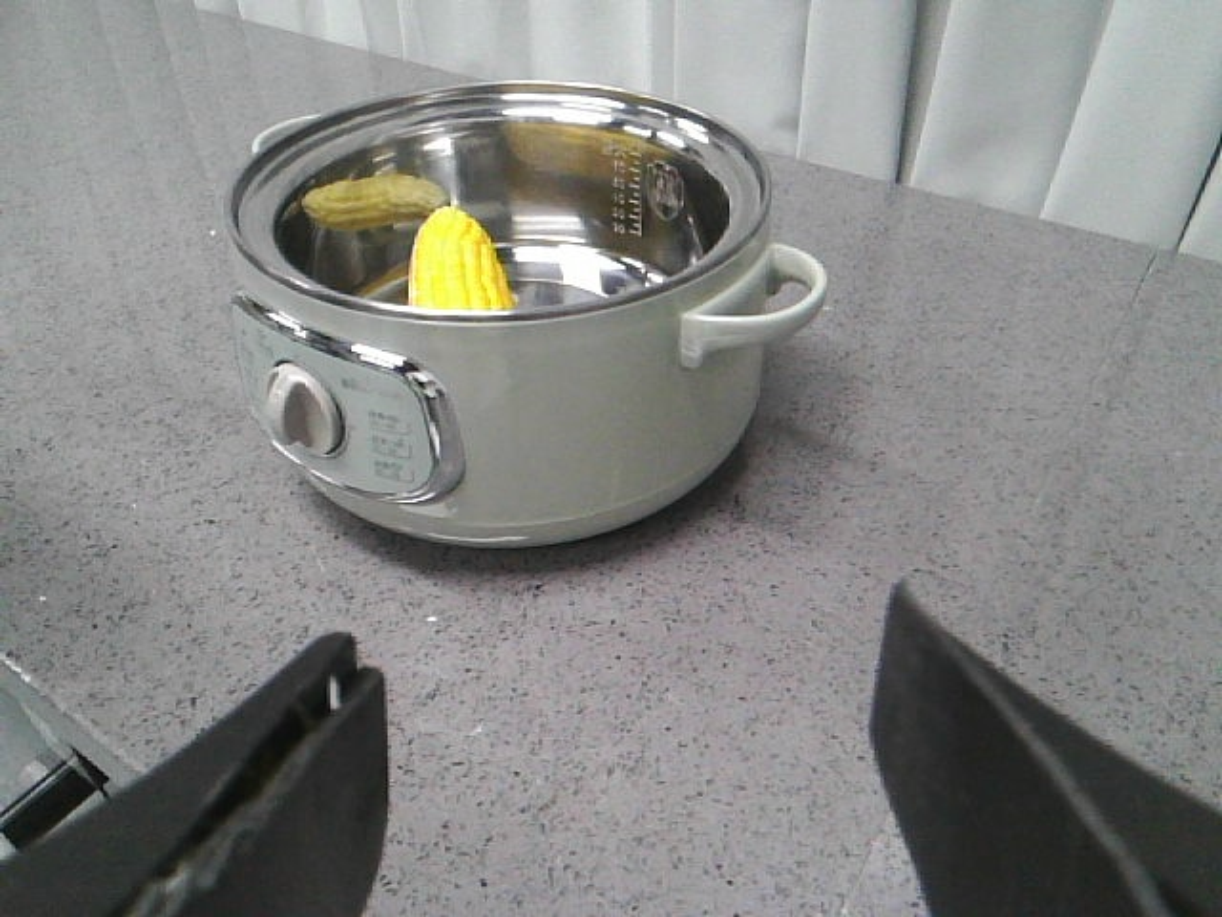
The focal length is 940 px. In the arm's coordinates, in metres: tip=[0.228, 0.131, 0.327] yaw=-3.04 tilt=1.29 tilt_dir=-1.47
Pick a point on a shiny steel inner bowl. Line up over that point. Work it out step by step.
Shiny steel inner bowl: at (573, 182)
Going straight down, the gripper lands: below the picture
Error right in the picture ≈ -0.021 m
Error up in the picture ≈ 0.427 m
Picture right, in the arm's axes = (cos(yaw), sin(yaw)) = (cos(-3.04), sin(-3.04)) = (-0.995, -0.101)
Picture up, in the arm's axes = (-sin(yaw), cos(yaw)) = (0.101, -0.995)
Move = error right * picture right + error up * picture up = -0.021 * (-0.995, -0.101) + 0.427 * (0.101, -0.995) = (0.064, -0.423) m
Target = tip + move = (0.228, 0.131) + (0.064, -0.423) = (0.292, -0.292) m
Length of the move = sqrt(0.064^2 + (-0.423)^2) = 0.428 m
Lined up before moving (within 0.02 m)? 0.428 >= 0.02, so no
